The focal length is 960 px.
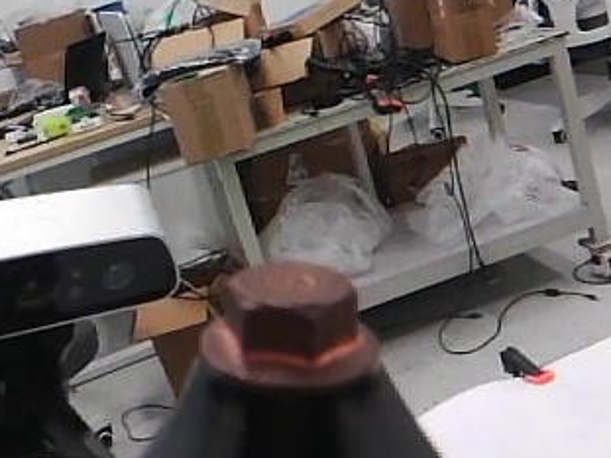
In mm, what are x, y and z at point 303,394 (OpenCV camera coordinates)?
(0, 17, 99)

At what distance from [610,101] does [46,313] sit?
12.924ft

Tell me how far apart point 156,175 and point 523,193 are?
1072mm

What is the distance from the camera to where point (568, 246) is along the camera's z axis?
284.9 centimetres

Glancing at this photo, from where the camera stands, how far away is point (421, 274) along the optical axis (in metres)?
2.568

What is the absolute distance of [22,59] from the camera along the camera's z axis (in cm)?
343.8

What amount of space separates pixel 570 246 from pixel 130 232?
277.0cm

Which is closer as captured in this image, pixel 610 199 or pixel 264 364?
pixel 264 364

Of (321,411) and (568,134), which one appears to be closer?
(321,411)

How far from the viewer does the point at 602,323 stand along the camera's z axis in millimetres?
2386

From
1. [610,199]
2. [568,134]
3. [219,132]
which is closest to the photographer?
[219,132]

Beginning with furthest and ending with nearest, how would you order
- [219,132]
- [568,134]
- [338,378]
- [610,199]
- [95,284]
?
[610,199] → [568,134] → [219,132] → [95,284] → [338,378]

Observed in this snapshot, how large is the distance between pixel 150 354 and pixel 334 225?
0.724 meters

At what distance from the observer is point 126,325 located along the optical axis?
3.017 meters

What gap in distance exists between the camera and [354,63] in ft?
8.427

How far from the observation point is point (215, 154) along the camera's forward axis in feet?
7.544

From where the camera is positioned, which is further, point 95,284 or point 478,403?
point 478,403

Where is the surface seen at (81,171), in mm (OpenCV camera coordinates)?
(-745, -189, 3174)

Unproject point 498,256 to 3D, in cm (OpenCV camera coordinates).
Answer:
(51.7, 7.2, 260.8)

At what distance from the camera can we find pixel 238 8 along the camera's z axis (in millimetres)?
2965

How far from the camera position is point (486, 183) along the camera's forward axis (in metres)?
2.670

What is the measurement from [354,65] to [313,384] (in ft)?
8.180

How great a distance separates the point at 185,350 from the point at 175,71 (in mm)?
709
